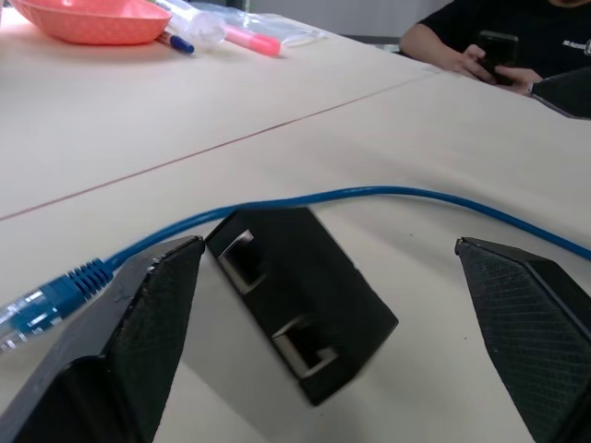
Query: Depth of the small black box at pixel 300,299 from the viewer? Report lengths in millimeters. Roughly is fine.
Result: 104
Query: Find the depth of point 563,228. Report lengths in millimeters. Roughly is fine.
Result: 253
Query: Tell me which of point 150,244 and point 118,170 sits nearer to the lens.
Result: point 150,244
